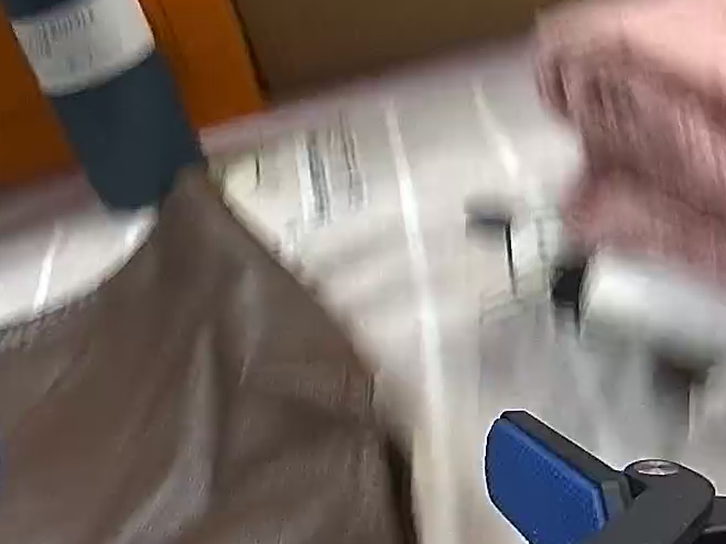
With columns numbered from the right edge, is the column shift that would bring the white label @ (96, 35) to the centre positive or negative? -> negative
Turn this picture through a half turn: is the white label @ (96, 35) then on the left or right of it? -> right
